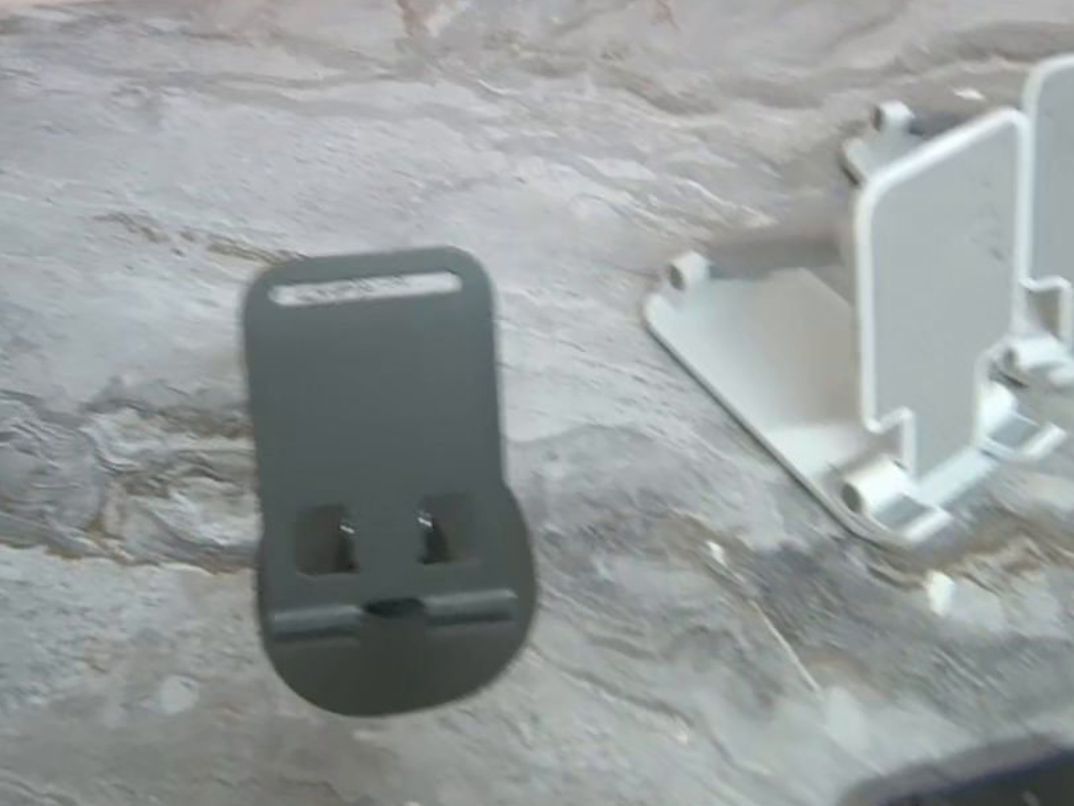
Side to side, the width of the dark grey phone stand @ [390, 566] is about 0.057 meters.
The longest side of the dark grey phone stand @ [390, 566] is approximately 0.119 meters.
